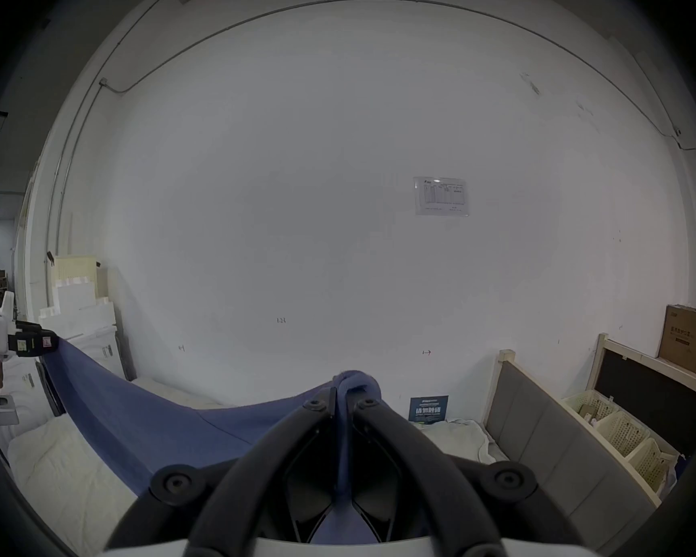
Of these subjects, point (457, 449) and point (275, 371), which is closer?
point (457, 449)

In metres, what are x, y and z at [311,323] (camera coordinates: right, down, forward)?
(-0.149, 0.181, 0.912)

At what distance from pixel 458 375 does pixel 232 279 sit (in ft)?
3.537

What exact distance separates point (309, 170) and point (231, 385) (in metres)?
1.088

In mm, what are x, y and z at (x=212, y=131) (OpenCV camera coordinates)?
(-730, -809, 942)

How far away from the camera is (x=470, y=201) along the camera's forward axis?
0.812 metres

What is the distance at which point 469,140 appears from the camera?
0.792 metres

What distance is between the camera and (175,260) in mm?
997

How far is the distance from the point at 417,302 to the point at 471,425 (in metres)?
0.595

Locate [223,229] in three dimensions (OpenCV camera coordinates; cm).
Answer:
(-57.5, -23.2, 94.8)

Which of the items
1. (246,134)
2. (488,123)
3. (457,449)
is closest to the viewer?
(457,449)

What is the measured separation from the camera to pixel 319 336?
911mm

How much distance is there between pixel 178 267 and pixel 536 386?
5.301 feet

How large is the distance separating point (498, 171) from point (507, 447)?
1.080 m

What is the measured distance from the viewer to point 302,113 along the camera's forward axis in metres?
0.879

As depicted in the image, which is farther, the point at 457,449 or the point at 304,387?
the point at 304,387

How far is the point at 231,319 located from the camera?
96.1 cm

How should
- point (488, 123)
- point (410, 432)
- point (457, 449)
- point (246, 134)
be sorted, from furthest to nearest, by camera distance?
point (246, 134) → point (488, 123) → point (457, 449) → point (410, 432)

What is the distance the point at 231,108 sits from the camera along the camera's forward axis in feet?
3.033

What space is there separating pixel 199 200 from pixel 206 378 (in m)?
0.936

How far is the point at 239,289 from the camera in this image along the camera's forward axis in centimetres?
94.8

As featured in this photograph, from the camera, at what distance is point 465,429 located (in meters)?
0.725

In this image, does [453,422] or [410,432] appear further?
[453,422]
